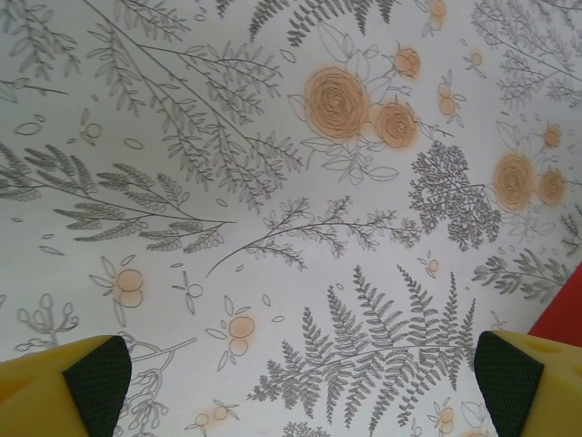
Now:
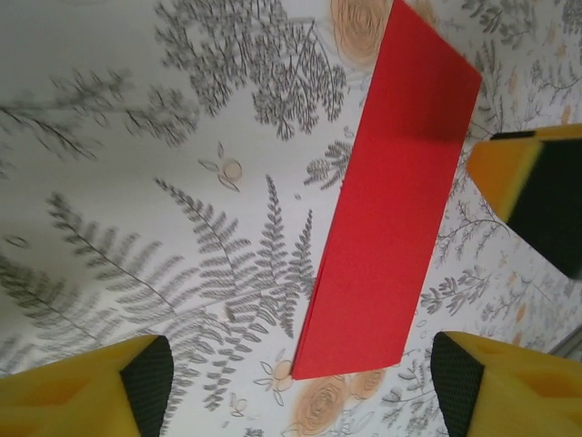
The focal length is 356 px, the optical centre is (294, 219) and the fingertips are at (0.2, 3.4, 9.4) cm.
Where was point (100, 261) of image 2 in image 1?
[366, 304]
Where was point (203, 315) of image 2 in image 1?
[406, 353]
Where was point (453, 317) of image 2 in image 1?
out of view
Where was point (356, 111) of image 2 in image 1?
[507, 237]
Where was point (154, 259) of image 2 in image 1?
[389, 309]
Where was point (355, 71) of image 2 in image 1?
[507, 213]
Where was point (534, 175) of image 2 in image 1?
out of view
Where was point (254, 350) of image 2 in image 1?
[430, 390]
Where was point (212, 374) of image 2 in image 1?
[405, 398]
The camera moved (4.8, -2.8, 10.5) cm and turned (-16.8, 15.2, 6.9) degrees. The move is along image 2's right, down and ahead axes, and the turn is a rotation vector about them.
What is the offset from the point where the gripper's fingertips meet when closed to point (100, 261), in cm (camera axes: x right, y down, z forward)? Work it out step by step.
In image 1: (366, 304)
Lens distortion: small
With the camera's turn undone = (366, 304) rotated by (16.8, -15.2, -6.9) degrees = (273, 194)
Parallax in x = 273 - 100 = 173 px
Pixels from centre = 273 - 294 = -21 px
Depth = (focal length × move right - pixels from centre × move ahead) / parallax = (356 × 4.8 - (-21) × 10.5) / 173 = (1708.8 - (-220.5)) / 173 = 1929.3 / 173 = 11.2 cm
Right of the camera = (x - centre x) × depth / focal length = (100 - 294) × 11.2 / 356 = -6.1 cm
Down from the camera = (y - centre y) × depth / focal length = (261 - 219) × 11.2 / 356 = 1.3 cm
From the fingertips = (right, down, depth) - fingertips = (-6.1, 1.3, 11.2) - (0.2, 3.4, 9.4) = (-6.3, -2.1, 1.8) cm
Would closing now pinch that exact spot? no
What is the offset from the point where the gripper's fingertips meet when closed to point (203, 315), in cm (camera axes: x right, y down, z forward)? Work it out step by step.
In image 1: (406, 353)
Lens distortion: small
With the camera's turn undone = (406, 353) rotated by (16.8, -15.2, -6.9) degrees = (312, 232)
Parallax in x = 312 - 203 = 109 px
Pixels from centre = 312 - 294 = 18 px
Depth = (focal length × move right - pixels from centre × move ahead) / parallax = (356 × 4.8 - 18 × 10.5) / 109 = (1708.8 - 189) / 109 = 1519.8 / 109 = 13.9 cm
Right of the camera = (x - centre x) × depth / focal length = (203 - 294) × 13.9 / 356 = -3.6 cm
Down from the camera = (y - centre y) × depth / focal length = (315 - 219) × 13.9 / 356 = 3.7 cm
From the fingertips = (right, down, depth) - fingertips = (-3.6, 3.7, 13.9) - (0.2, 3.4, 9.4) = (-3.8, 0.3, 4.5) cm
Would closing now pinch that exact spot? no
